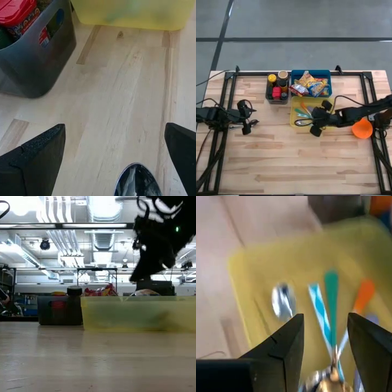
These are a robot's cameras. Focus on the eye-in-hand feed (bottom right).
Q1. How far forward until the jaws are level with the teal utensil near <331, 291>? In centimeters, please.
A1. 13.5

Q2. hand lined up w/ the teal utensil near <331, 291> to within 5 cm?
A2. Yep.

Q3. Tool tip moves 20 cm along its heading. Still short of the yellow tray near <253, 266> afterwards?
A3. Nope.

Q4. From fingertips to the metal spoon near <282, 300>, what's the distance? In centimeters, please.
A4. 12.0

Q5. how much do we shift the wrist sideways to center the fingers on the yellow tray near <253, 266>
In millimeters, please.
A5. left: 80

